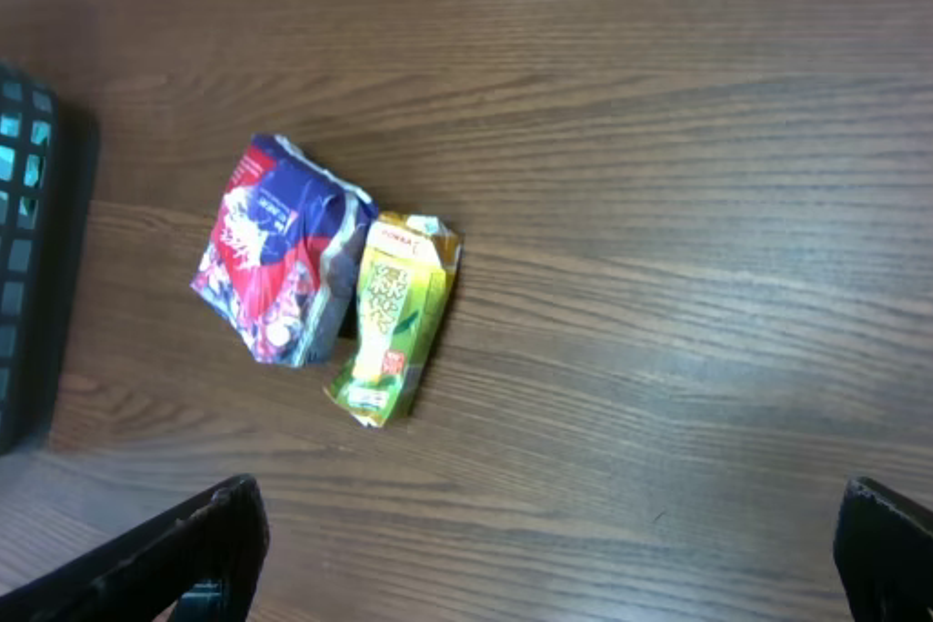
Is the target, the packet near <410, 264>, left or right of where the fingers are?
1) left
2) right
1)
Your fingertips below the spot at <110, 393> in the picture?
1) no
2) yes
2)
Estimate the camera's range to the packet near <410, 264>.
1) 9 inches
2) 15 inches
2)
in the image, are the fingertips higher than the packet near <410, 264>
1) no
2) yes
1)
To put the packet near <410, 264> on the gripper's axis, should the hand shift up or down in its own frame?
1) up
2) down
2)
